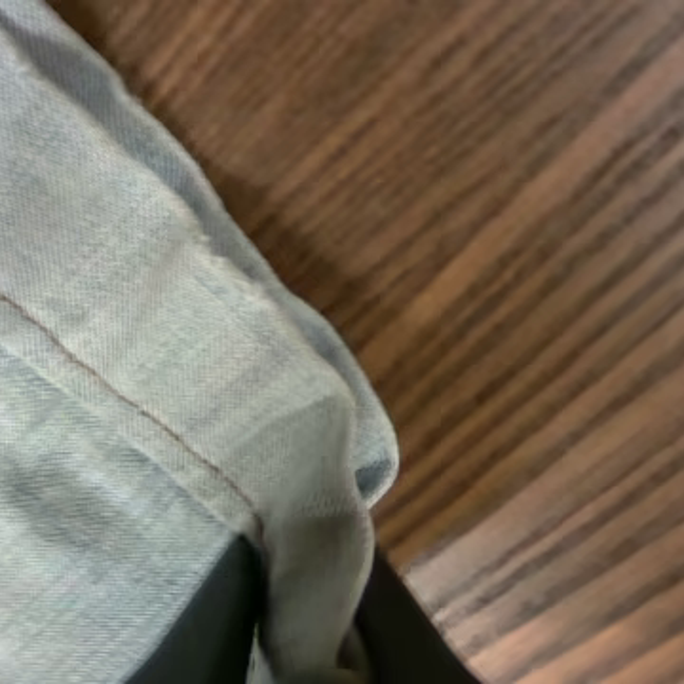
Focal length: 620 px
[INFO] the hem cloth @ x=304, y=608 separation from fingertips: 0.019 m
